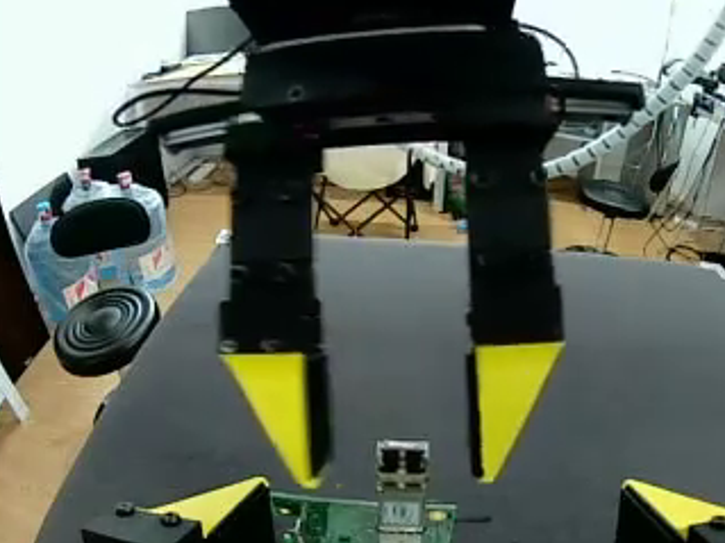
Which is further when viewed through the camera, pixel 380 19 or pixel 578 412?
pixel 578 412

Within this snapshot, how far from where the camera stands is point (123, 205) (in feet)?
3.864

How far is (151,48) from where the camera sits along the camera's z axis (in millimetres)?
2518

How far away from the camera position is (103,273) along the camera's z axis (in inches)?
71.58

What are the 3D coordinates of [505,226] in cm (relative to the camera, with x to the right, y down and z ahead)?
(3.7, -1.2, 11.9)

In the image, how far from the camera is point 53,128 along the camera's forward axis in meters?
1.915

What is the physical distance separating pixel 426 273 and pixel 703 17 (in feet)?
9.367

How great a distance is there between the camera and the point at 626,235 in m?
2.230

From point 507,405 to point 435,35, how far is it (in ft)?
0.323

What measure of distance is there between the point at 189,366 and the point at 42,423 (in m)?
1.377

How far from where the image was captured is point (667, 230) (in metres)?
2.284

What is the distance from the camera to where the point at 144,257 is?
1.795 metres

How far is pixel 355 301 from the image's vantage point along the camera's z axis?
0.497 metres

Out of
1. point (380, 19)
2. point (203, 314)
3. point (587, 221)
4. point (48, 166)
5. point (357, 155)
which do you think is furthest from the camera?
point (587, 221)

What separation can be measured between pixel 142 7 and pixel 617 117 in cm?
303.4

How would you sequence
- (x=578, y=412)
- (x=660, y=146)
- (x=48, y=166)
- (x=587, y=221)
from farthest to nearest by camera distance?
(x=587, y=221), (x=660, y=146), (x=48, y=166), (x=578, y=412)

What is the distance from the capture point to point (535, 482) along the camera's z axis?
301 millimetres

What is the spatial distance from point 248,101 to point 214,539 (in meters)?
0.102

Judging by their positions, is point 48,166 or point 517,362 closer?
point 517,362

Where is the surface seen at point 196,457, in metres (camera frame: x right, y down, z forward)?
(-0.132, 0.138, 0.334)

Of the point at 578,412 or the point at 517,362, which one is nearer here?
the point at 517,362

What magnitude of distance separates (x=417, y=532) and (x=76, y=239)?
1338 millimetres

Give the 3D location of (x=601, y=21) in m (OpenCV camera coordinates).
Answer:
(1.304, -1.499, 2.254)
